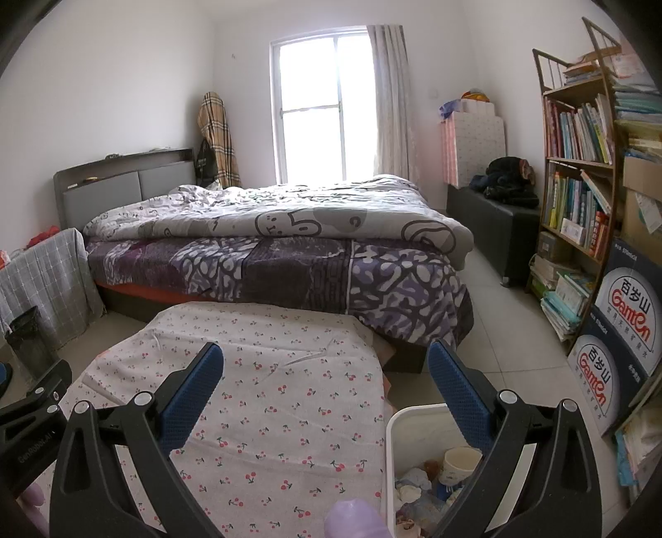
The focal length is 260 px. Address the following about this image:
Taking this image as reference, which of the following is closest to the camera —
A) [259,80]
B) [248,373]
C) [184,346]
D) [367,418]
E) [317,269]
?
[367,418]

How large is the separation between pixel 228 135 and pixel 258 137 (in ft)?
1.210

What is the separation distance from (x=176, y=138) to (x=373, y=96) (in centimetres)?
198.4

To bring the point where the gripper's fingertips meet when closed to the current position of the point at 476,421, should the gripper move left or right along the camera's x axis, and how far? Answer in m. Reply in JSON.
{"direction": "right", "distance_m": 0.050}

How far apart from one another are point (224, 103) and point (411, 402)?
3.200 m

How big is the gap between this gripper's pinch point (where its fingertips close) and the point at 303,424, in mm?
238

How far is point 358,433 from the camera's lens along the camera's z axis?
0.914 feet

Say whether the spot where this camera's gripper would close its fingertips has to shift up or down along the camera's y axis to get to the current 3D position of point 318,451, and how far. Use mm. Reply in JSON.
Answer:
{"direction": "down", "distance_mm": 181}

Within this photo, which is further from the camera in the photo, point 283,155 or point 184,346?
point 283,155

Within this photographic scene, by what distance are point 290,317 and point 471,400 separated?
0.481 metres

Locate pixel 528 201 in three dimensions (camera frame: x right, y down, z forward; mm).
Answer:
(1090, -393, 1010)

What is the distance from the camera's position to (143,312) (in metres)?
0.914

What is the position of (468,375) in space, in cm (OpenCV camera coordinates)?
(5.4, 3.8, 8.0)

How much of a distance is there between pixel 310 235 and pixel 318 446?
1.781 ft

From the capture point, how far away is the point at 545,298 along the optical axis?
735mm

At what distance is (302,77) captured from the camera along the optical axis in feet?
6.960

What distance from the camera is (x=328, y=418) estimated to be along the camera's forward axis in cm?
30.6

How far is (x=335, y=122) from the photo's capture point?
228.7cm

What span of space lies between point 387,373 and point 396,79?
8.064 feet

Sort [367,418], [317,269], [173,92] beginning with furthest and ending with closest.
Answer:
[173,92]
[317,269]
[367,418]

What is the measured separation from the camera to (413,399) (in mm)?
592

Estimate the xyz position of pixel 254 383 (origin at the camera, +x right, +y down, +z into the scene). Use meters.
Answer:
(-0.113, 0.171, 0.365)

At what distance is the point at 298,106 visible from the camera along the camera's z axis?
7.511ft

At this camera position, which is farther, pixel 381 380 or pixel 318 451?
pixel 381 380

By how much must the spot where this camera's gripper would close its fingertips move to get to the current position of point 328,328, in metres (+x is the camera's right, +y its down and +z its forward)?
(0.004, 0.068, 0.360)

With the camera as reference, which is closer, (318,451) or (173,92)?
(318,451)

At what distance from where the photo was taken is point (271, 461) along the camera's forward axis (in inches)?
9.71
